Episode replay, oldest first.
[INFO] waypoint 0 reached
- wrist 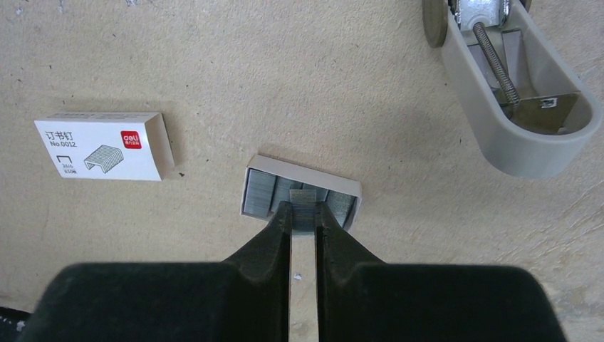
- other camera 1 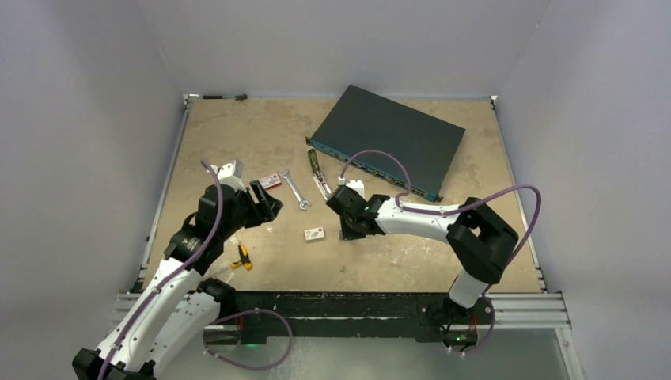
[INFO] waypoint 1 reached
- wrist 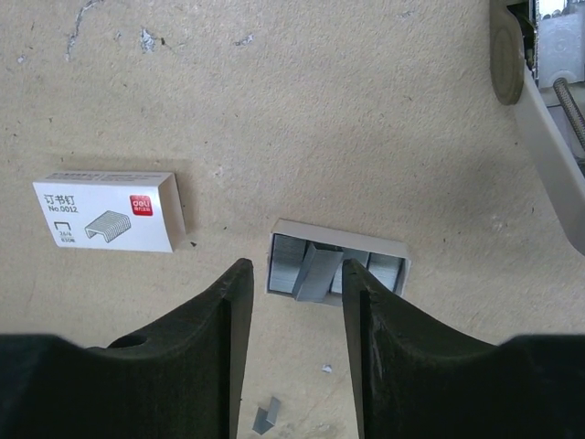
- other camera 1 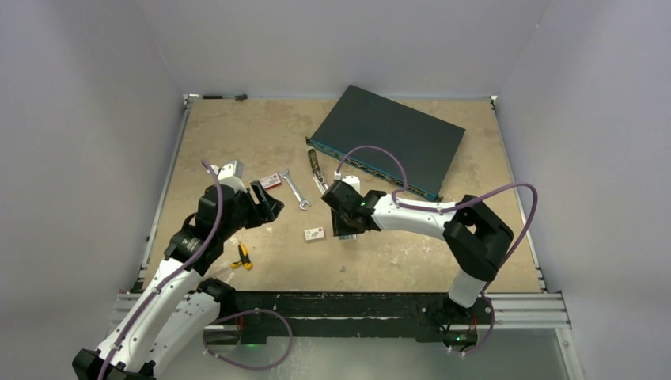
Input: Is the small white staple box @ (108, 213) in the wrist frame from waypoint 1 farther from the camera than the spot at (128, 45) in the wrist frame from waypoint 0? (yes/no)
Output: yes
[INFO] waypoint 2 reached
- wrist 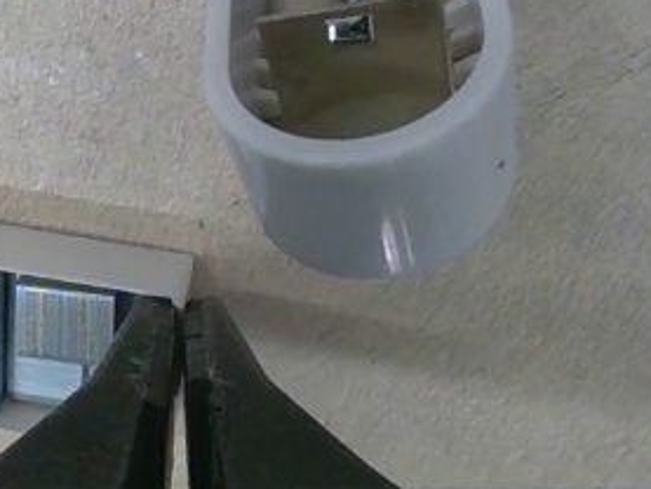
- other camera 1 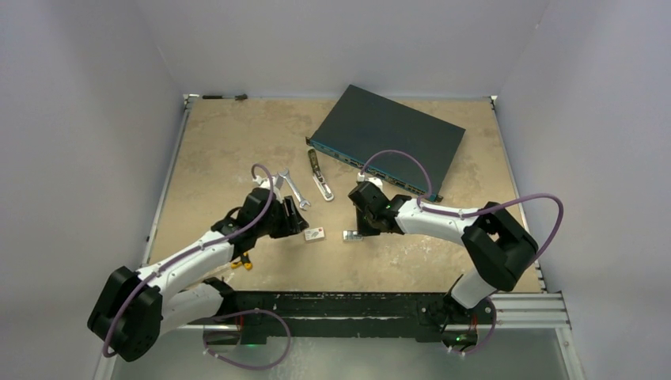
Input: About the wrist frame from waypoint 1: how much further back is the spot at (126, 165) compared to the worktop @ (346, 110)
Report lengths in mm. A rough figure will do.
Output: 24 millimetres
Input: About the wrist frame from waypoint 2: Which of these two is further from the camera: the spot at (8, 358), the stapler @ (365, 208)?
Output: the spot at (8, 358)
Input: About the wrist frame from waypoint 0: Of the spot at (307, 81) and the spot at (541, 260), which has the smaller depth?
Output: the spot at (307, 81)
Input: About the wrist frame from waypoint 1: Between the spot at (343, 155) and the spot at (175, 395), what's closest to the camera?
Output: the spot at (175, 395)
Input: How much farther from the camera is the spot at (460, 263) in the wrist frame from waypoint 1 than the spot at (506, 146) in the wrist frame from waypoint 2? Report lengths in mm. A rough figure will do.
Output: 87 millimetres
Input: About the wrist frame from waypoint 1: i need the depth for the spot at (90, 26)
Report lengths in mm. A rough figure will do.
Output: 147 millimetres
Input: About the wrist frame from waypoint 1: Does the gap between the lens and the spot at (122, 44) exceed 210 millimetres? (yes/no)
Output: no
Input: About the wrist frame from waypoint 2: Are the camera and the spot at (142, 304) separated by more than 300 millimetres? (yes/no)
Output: no
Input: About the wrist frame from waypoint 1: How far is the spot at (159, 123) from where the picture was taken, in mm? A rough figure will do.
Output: 158 millimetres
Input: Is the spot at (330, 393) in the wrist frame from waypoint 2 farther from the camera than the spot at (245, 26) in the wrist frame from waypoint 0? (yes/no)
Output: yes
